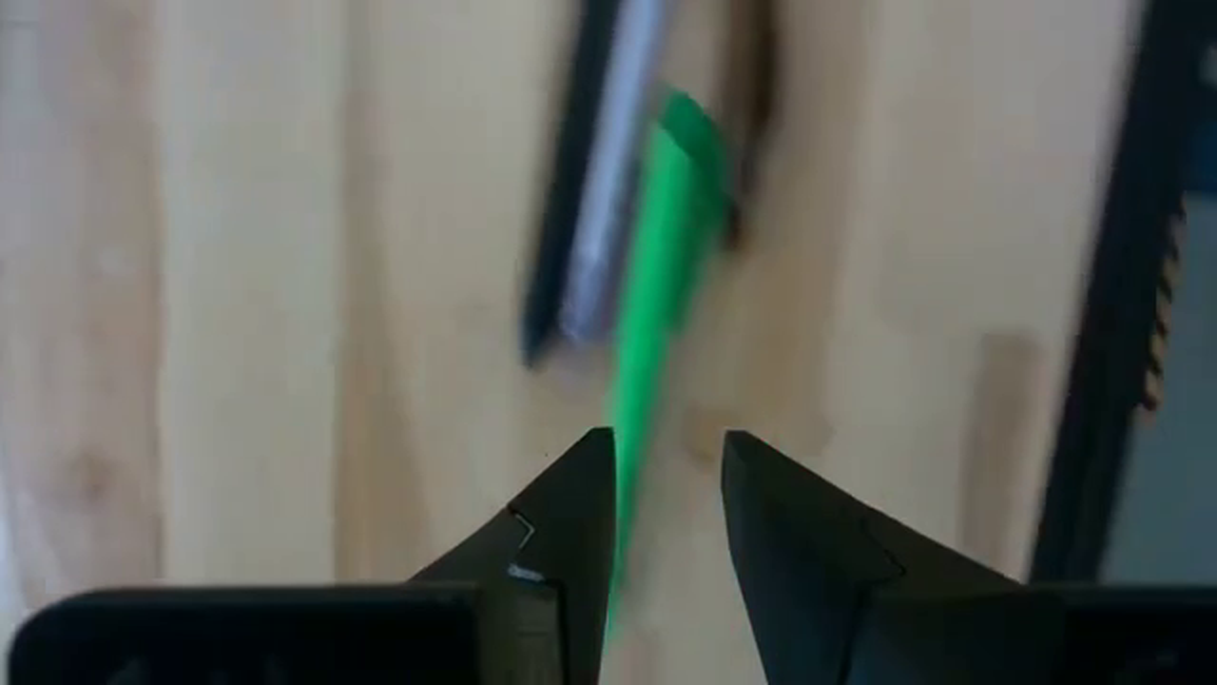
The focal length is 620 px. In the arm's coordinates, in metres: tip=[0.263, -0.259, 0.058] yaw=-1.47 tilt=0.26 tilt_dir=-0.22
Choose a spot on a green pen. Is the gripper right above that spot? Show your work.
Green pen: at (662, 305)
Where the gripper would land: (640, 407)
Gap right in the picture ≈ 0.006 m
Gap up in the picture ≈ 0.026 m
Picture right, in the arm's axes = (cos(yaw), sin(yaw)) = (cos(-1.47), sin(-1.47)) = (0.101, -0.995)
Picture up, in the arm's axes = (-sin(yaw), cos(yaw)) = (0.995, 0.101)
Move = gap right × picture right + gap up × picture up = 0.006 × (0.101, -0.995) + 0.026 × (0.995, 0.101) = (0.026, -0.003) m
Target = tip + move = (0.263, -0.259) + (0.026, -0.003) = (0.289, -0.262) m
Length of the move = √(0.026² + (-0.003)²) = 0.026 m
Lined up (within 0.02 m)? 0.026 ≥ 0.02, so no
